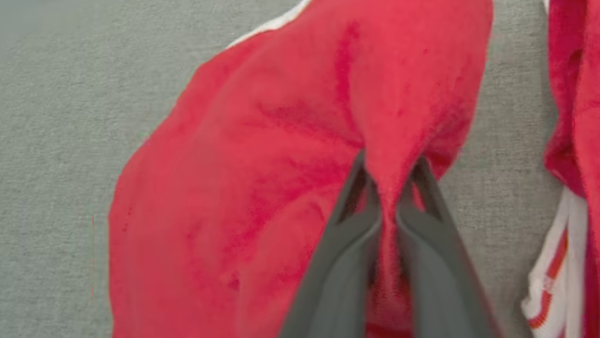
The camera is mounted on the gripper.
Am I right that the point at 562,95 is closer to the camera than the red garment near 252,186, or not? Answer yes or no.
no
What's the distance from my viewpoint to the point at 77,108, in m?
0.289
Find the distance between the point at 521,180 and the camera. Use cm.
16.8
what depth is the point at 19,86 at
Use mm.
326
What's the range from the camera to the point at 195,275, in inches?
5.6
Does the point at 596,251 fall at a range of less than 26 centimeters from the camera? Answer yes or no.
yes
